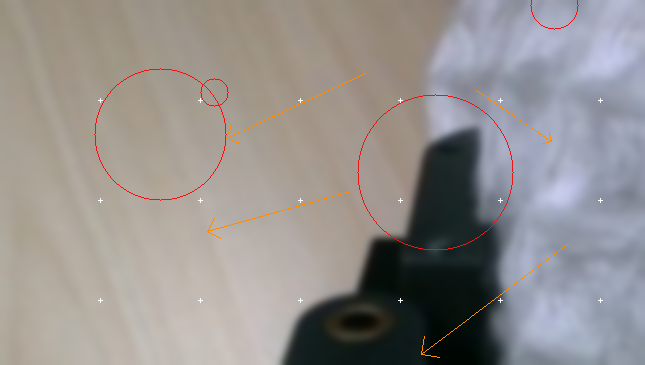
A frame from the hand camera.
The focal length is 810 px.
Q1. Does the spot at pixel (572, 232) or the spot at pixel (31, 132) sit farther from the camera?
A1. The spot at pixel (31, 132).

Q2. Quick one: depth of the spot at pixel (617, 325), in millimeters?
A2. About 66 mm.

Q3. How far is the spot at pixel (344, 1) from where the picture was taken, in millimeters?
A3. About 202 mm.

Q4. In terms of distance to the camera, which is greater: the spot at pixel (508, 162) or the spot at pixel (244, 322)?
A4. The spot at pixel (244, 322).

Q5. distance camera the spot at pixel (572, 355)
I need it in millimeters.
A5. About 68 mm.

